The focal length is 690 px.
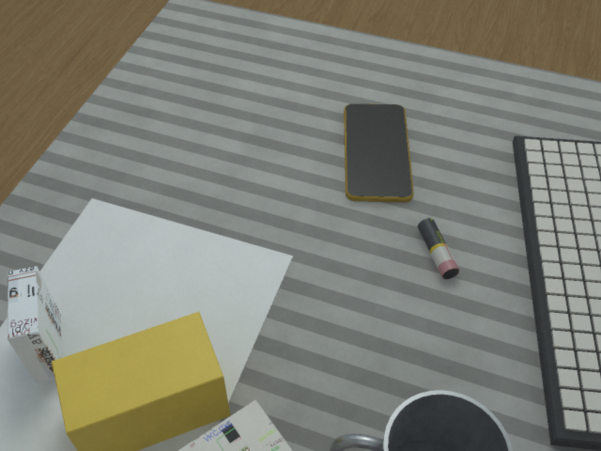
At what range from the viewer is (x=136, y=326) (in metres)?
0.639

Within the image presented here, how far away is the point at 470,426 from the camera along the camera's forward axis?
0.525 m

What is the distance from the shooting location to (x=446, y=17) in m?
2.191

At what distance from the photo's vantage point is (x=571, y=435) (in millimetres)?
566

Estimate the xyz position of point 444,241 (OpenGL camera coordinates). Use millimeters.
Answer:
(143, -16, -688)

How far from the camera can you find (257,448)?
1.379 ft

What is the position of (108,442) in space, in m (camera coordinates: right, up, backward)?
(-0.151, -0.170, -0.532)

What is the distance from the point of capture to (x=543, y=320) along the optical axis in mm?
634

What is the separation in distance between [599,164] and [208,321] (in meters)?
0.453

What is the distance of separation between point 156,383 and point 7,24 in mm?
1990

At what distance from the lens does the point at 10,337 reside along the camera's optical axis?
0.541 m

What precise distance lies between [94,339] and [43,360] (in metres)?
0.061

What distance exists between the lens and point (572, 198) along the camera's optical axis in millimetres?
723

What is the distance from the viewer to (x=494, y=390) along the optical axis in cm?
60.5

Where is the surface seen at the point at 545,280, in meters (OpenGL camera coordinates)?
(0.232, -0.052, -0.659)

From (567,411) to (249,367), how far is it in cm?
27.2
